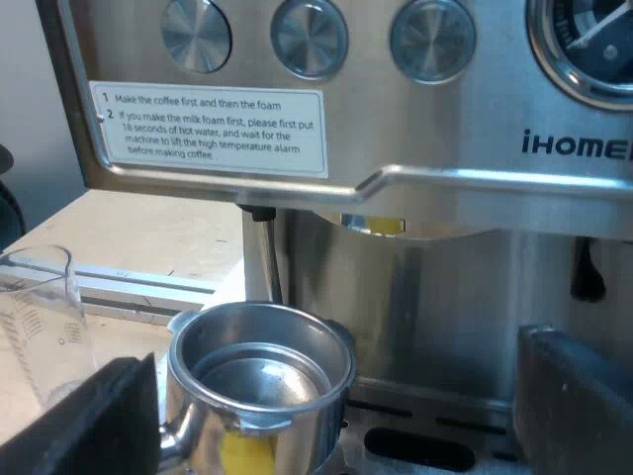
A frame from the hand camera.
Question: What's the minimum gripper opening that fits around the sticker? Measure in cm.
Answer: 2.5 cm

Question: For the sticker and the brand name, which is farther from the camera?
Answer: the sticker

